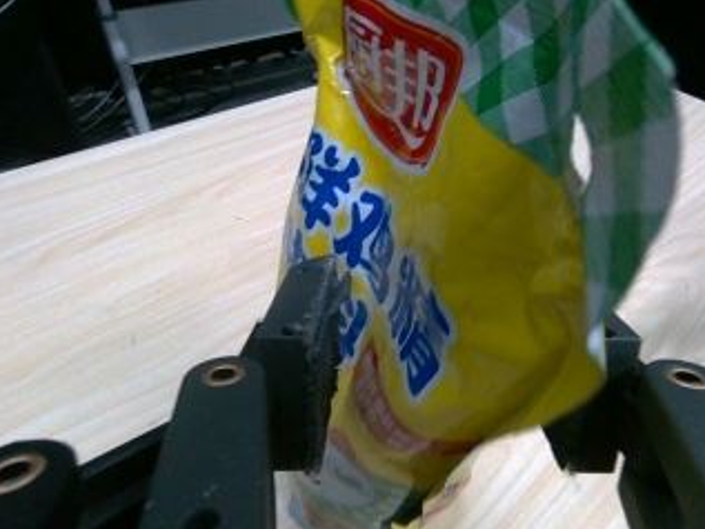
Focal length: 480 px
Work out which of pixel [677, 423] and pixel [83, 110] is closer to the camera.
Pixel [677, 423].

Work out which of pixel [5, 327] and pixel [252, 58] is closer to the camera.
Pixel [5, 327].

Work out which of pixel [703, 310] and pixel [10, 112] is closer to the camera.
Pixel [703, 310].

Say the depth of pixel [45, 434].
22.6 centimetres.

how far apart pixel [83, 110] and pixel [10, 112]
52.6 centimetres.

